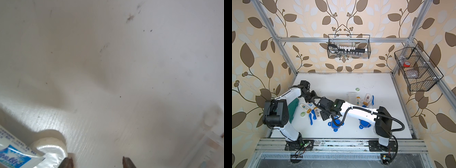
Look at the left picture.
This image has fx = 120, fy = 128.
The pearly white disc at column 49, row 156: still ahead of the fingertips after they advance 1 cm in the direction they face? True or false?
true
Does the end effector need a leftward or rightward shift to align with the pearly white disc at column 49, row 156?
I'm going with left.
